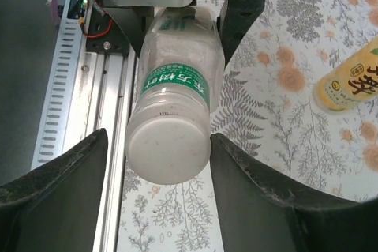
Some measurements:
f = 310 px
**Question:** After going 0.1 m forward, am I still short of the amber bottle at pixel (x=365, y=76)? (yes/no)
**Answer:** yes

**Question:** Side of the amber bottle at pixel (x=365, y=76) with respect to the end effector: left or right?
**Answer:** right

